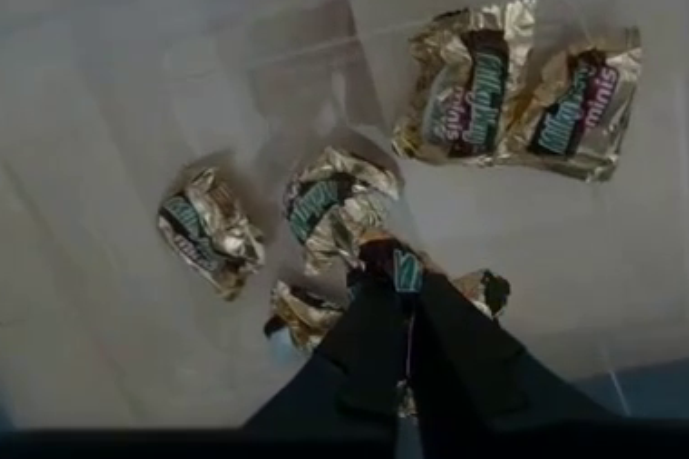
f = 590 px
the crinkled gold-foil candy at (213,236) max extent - 0.039 metres.
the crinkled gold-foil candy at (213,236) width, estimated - 0.025 metres.
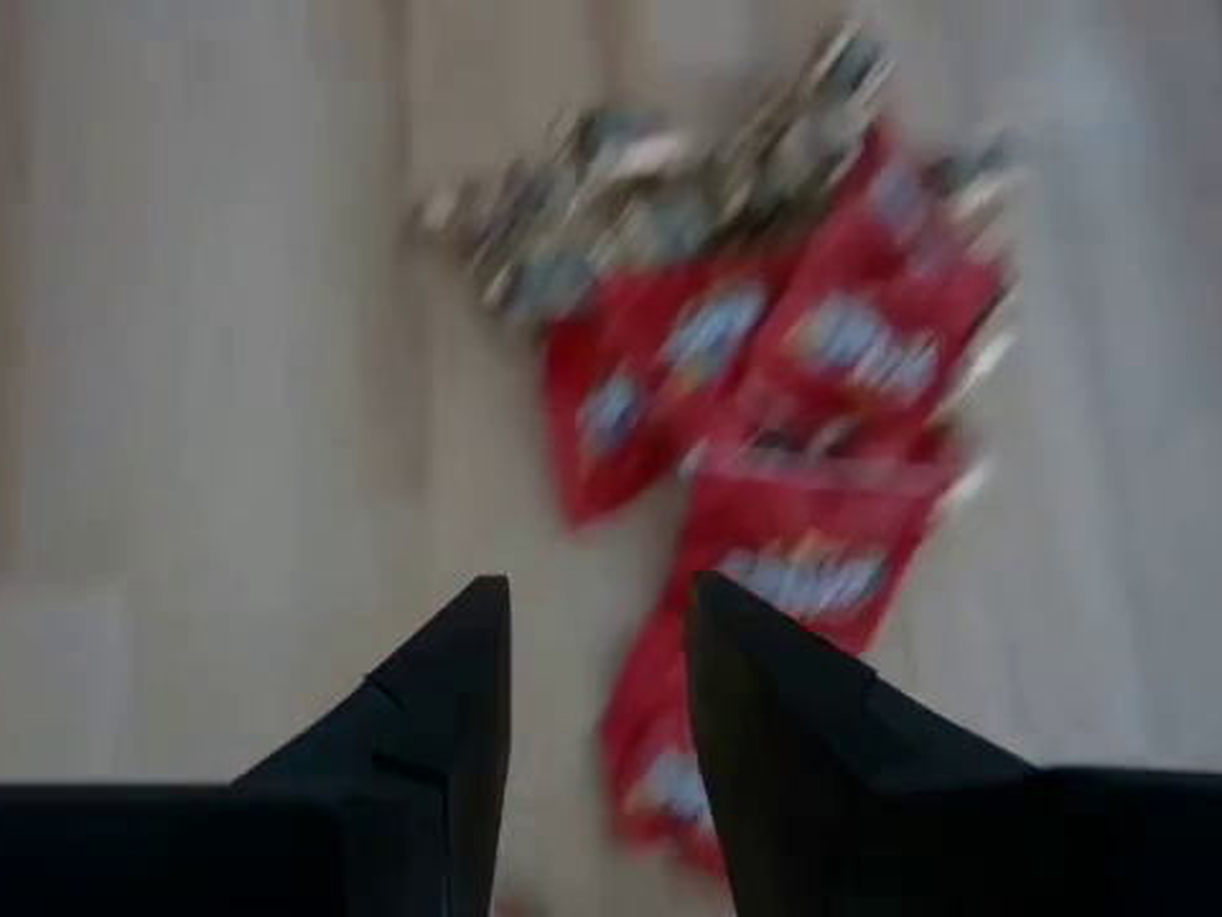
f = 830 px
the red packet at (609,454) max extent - 0.060 metres.
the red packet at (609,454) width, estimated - 0.034 metres.
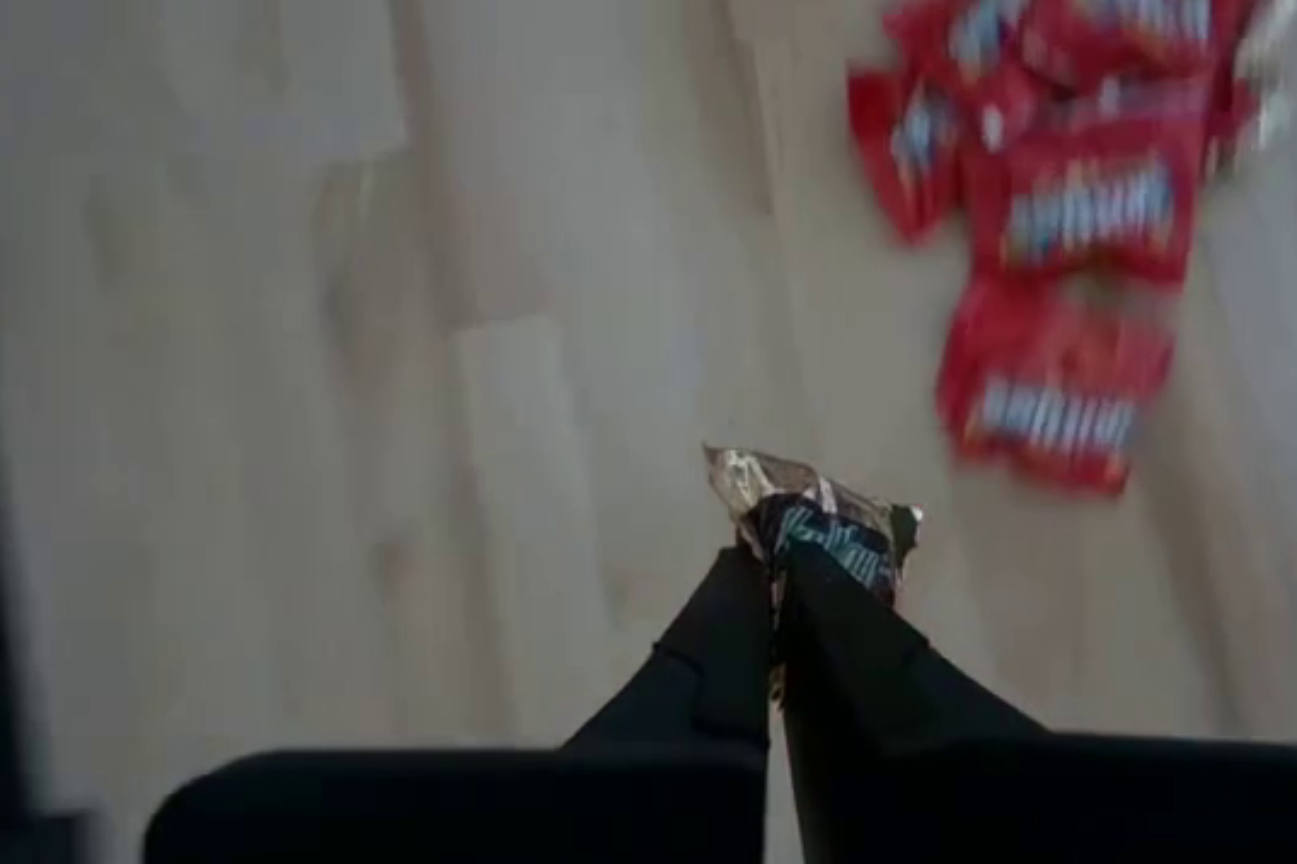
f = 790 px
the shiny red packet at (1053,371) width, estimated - 0.071 metres.
